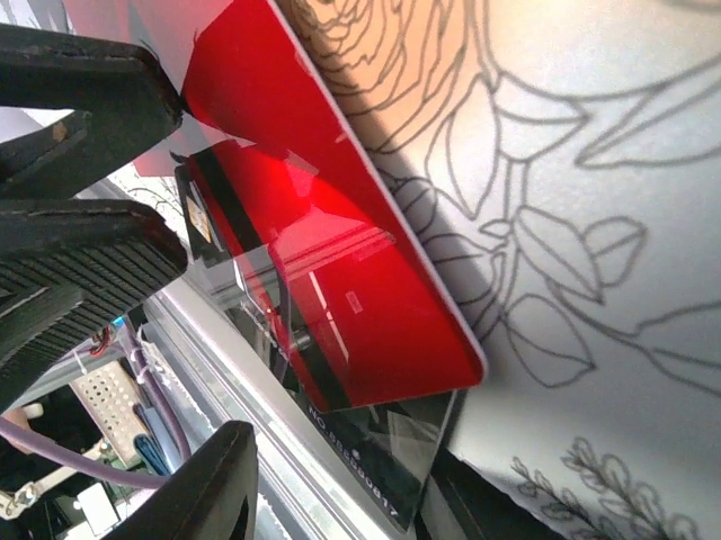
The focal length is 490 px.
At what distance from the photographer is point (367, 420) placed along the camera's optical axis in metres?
0.080

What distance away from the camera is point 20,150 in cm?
9.7

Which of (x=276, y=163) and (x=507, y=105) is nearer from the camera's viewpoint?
(x=507, y=105)

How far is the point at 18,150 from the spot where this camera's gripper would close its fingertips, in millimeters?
91

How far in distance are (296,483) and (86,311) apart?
3.48 inches

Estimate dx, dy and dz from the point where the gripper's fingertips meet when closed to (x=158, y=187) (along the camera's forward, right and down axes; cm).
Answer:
(3.3, -5.0, -5.7)

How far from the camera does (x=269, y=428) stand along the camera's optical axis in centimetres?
14.5

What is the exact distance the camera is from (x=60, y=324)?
0.074 meters

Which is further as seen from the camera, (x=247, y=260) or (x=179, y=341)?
(x=179, y=341)

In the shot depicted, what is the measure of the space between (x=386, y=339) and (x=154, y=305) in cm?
19.9

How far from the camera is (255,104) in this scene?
0.067 metres

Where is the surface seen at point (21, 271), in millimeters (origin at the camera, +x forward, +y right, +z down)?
(60, -44, 0)

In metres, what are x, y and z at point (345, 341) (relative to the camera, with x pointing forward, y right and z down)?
(0.075, -0.002, 0.011)

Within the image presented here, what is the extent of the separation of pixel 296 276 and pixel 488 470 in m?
0.040

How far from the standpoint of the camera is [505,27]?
0.036 m

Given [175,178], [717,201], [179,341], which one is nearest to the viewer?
[717,201]

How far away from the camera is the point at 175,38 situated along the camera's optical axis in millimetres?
80

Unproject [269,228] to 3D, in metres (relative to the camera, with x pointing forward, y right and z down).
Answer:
(0.080, -0.015, -0.007)

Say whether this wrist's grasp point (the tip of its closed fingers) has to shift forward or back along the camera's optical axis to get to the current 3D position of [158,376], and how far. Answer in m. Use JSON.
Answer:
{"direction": "forward", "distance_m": 0.239}

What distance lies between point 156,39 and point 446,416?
82 mm

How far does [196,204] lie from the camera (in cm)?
10.6

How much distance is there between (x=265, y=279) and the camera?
0.091m

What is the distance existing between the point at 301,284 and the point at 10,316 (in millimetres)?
51

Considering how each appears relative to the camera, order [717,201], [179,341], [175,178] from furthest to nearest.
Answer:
[179,341], [175,178], [717,201]

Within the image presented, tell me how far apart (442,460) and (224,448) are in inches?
1.35

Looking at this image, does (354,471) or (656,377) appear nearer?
(656,377)

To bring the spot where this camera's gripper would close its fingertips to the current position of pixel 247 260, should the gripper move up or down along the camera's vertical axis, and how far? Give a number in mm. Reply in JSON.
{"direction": "up", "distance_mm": 37}
